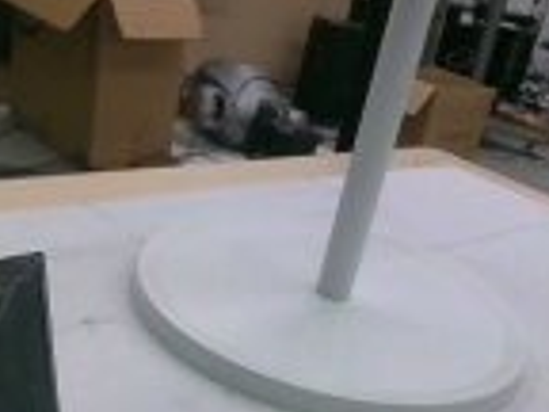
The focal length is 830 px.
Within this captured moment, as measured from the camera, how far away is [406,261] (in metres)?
0.501

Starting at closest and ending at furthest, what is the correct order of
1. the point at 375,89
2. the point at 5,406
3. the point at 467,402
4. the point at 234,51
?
the point at 5,406 < the point at 467,402 < the point at 375,89 < the point at 234,51

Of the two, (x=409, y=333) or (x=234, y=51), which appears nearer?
(x=409, y=333)

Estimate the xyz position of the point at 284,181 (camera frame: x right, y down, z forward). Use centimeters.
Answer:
(0.8, -1.8, 64.1)

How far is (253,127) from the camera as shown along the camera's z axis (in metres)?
2.804

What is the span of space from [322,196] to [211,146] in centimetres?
221.9

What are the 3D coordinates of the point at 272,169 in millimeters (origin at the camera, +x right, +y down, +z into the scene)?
(-1, -28, 663)

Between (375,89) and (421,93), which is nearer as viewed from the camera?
(375,89)

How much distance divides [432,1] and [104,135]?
83.43 inches

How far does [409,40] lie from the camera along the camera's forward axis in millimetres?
388

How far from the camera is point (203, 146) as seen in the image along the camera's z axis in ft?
9.165

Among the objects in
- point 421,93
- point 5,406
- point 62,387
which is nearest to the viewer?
point 5,406

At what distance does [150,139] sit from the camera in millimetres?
2527

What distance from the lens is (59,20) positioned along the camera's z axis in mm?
2318

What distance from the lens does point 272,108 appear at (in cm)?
282.2

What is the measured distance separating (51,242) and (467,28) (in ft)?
11.683

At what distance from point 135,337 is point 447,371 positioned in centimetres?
14.6

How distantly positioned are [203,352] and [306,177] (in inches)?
12.46

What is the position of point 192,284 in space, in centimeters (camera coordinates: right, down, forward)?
(-4.1, 3.9, 41.3)

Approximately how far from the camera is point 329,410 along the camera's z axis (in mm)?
344

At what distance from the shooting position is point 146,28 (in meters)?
2.287

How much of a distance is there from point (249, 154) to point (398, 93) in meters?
2.438

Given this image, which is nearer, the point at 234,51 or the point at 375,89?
the point at 375,89
